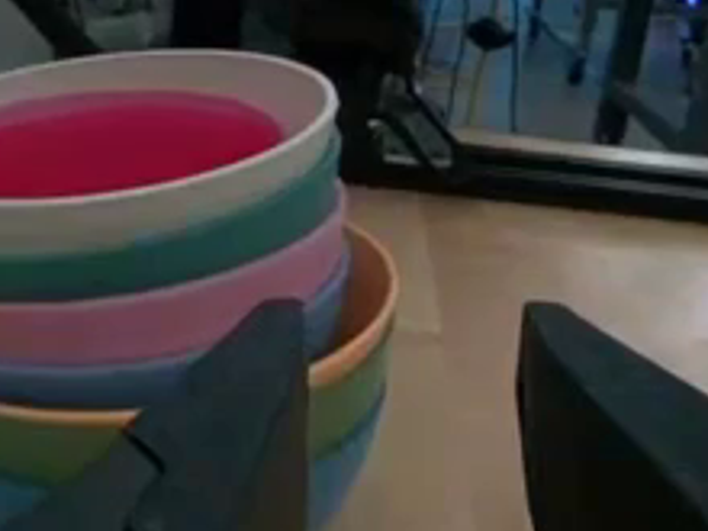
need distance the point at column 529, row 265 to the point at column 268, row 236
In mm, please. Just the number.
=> 392
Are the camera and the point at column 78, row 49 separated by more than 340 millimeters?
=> Yes.
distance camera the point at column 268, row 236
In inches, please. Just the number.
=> 11.5
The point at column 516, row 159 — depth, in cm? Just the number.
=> 82.6
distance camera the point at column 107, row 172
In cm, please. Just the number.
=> 36.8
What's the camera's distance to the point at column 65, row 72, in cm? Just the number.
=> 36.4
